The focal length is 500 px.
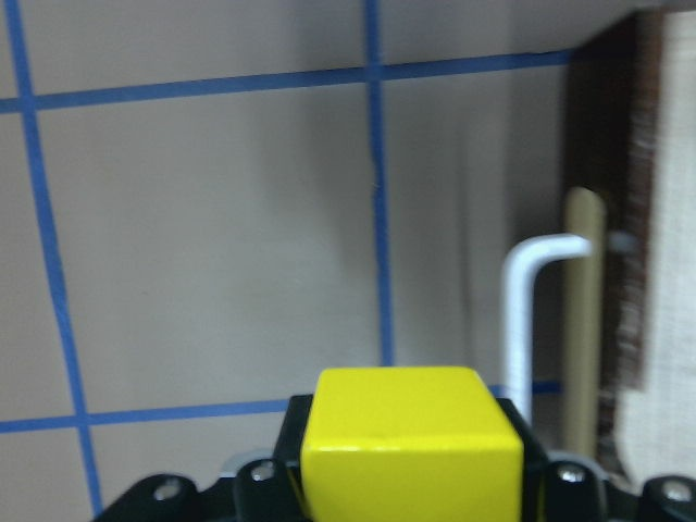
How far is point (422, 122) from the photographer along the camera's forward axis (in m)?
0.36

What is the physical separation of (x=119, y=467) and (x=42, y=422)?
68 millimetres

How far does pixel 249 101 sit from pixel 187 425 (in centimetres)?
24.9

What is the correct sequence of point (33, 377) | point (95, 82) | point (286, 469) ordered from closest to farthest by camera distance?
1. point (286, 469)
2. point (95, 82)
3. point (33, 377)

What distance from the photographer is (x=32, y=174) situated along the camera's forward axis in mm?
357

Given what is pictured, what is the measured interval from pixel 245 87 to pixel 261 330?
0.575 feet

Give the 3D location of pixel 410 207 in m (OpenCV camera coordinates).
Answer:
(0.043, -0.041, 0.367)

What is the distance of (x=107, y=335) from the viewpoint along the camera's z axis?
0.38m

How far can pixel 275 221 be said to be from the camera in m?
0.37

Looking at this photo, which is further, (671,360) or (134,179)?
(134,179)

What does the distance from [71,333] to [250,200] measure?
16.9cm

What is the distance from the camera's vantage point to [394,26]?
348 mm

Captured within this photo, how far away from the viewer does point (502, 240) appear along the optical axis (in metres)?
0.37

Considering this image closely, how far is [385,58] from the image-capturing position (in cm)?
35.0

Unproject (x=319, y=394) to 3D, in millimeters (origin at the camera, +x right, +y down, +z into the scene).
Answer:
(-9, 36, 139)

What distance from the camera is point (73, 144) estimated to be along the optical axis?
0.35 meters

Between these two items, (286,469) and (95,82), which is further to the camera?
(95,82)

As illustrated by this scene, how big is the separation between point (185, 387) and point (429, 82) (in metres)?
0.29

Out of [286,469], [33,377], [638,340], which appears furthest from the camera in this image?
[33,377]

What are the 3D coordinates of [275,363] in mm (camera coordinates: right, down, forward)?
(-57, 77, 385)

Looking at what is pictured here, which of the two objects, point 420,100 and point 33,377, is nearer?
point 420,100

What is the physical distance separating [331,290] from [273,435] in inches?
4.89

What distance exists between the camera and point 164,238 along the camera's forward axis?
14.47 inches
